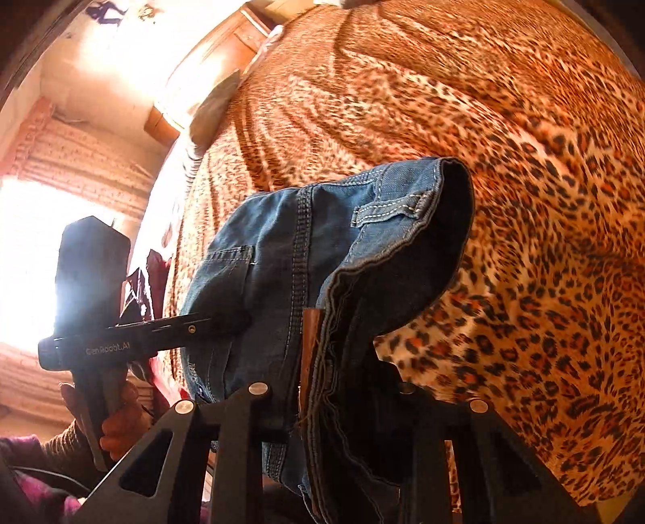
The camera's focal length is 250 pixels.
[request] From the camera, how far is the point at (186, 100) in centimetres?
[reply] 141cm
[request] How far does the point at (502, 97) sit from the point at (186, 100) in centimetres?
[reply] 223cm
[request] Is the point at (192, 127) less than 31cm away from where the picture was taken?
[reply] No
